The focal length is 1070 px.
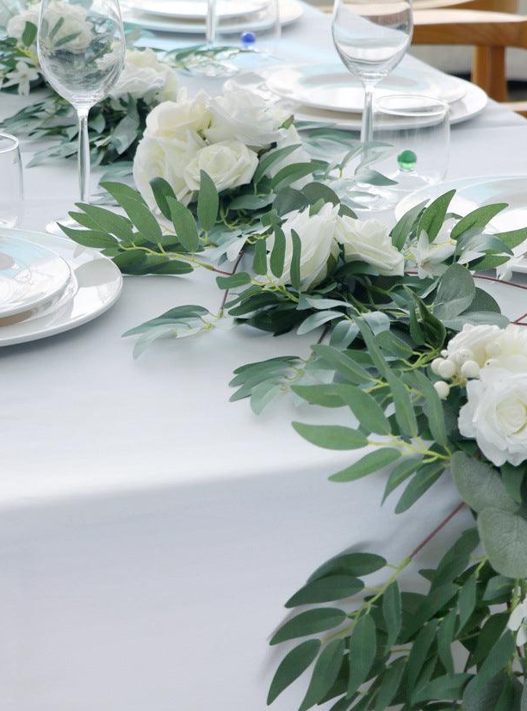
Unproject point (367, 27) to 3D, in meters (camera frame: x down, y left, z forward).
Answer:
(-0.35, -0.11, 1.14)

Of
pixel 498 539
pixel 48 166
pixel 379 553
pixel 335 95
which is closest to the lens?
pixel 498 539

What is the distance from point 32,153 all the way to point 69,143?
0.17ft

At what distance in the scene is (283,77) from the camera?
4.96 ft

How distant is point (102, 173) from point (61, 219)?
0.51 ft

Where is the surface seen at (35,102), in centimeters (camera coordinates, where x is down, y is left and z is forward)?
(-34, 31, 144)

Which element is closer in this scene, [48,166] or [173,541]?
[173,541]

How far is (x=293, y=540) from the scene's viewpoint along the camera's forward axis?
2.31 feet

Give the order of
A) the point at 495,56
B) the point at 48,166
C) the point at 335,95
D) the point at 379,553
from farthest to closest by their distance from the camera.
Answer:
the point at 495,56, the point at 335,95, the point at 48,166, the point at 379,553

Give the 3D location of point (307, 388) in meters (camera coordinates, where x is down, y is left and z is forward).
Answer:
(0.02, -0.03, 0.65)

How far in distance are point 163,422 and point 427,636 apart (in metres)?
0.22

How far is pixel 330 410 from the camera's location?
0.73m

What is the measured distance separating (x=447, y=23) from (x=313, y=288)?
5.52 feet

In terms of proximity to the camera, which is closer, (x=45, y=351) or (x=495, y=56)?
(x=45, y=351)

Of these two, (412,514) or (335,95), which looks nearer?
(412,514)

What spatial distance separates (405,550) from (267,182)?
0.40 m

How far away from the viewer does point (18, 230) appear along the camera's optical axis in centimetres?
96

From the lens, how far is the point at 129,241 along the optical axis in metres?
0.90

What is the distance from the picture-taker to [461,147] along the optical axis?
1337 millimetres

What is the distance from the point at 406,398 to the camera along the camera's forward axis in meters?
0.64

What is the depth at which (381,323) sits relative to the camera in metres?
0.76

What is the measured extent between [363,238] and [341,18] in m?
0.44

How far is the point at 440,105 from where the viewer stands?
1.13 metres
